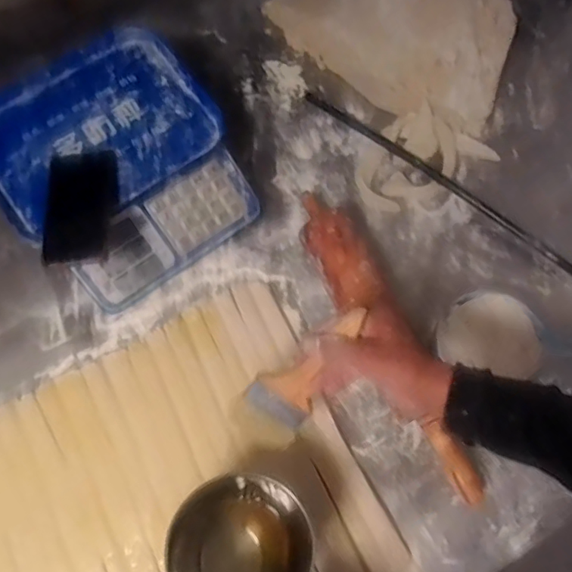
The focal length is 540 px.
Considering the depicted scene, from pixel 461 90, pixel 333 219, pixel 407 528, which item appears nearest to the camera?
pixel 407 528

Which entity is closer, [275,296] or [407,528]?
[407,528]

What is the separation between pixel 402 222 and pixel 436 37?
29.7 centimetres

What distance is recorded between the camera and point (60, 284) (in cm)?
78.9

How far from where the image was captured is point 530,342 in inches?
26.61

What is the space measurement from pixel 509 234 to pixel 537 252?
0.159 feet

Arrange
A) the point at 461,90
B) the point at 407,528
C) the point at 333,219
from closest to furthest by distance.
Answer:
the point at 407,528, the point at 333,219, the point at 461,90

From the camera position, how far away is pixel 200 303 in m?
0.77

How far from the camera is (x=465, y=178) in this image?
846 millimetres

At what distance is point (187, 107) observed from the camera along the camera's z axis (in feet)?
2.49

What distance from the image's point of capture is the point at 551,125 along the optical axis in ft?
2.88

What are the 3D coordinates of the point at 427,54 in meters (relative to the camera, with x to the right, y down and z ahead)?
(0.217, -0.355, 0.839)

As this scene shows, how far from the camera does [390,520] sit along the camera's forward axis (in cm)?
66.1

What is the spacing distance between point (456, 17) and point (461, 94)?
0.411 feet

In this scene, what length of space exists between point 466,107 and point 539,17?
0.28 m

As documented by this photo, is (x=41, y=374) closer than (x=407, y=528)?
No

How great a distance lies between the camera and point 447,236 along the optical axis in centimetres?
80.9

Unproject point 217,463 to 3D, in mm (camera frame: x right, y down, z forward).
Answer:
(-87, 227, 688)

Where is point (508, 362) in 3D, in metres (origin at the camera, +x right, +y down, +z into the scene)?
(0.286, 0.098, 0.682)

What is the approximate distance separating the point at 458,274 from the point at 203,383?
1.297ft

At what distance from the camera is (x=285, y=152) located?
861 millimetres

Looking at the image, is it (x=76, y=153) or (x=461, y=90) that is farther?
(x=461, y=90)

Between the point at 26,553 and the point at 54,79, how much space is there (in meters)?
0.62
